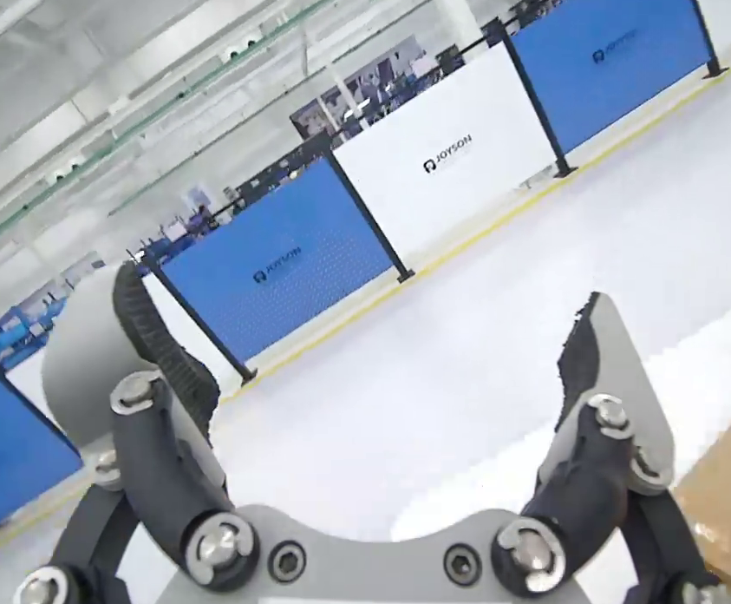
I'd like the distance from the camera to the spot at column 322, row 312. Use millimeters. 3175 millimeters.
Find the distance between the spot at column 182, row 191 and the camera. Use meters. 8.284 meters.
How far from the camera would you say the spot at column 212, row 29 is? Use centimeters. 696.0 centimeters.
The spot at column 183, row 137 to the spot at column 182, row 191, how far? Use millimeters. 1061 millimeters.
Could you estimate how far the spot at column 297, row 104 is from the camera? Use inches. 339.0 inches.
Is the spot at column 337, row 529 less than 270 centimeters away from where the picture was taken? Yes.
